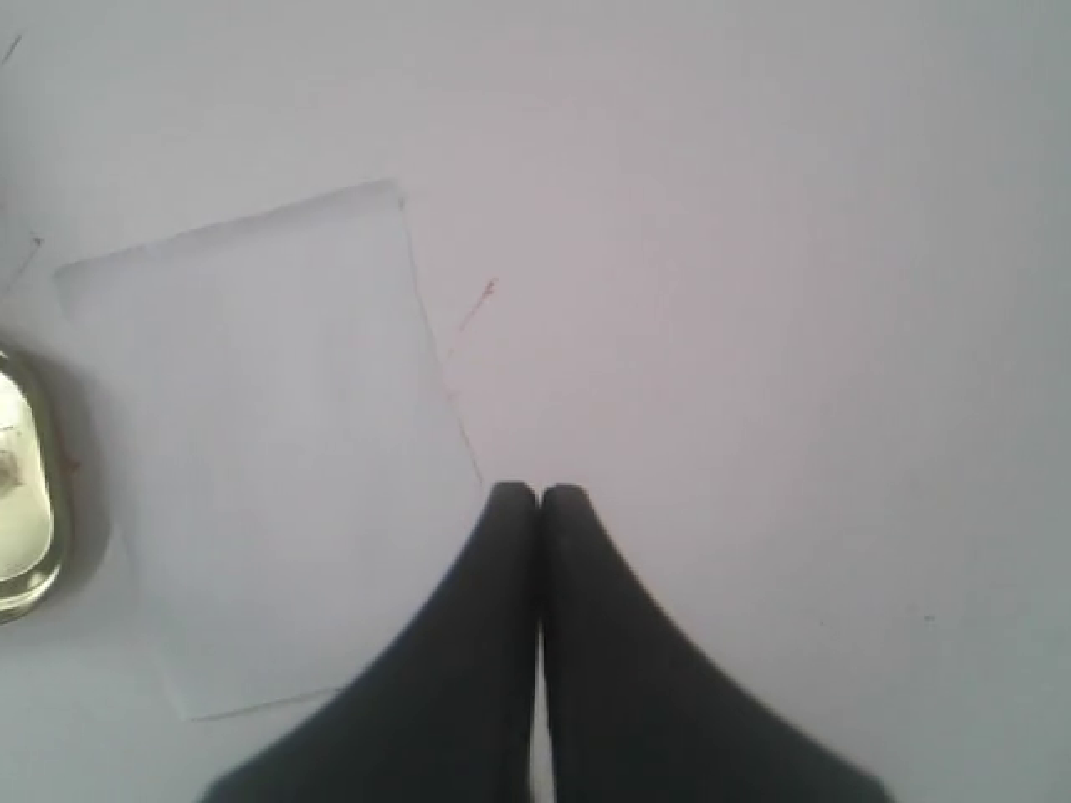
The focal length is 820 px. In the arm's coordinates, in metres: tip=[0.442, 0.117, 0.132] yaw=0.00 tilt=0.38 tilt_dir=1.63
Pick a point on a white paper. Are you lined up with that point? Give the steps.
White paper: pixel (276, 445)
Spot straight below the gripper: (533, 475)
Gap right in the image ≈ -0.076 m
Gap up in the image ≈ 0.007 m
Image right, in the arm's axes = (cos(yaw), sin(yaw)) = (cos(0.00), sin(0.00)) = (1.000, 0.000)
Image up, in the arm's axes = (-sin(yaw), cos(yaw)) = (0.000, 1.000)
Move = gap right × image right + gap up × image up = -0.076 × (1.000, 0.000) + 0.007 × (0.000, 1.000) = (-0.076, 0.007) m
Goal = tip + move = (0.442, 0.117) + (-0.076, 0.007) = (0.366, 0.124) m
Length of the move = √((-0.076)² + 0.007²) = 0.076 m
Lined up (within 0.02 m)? 0.076 ≥ 0.02, so no
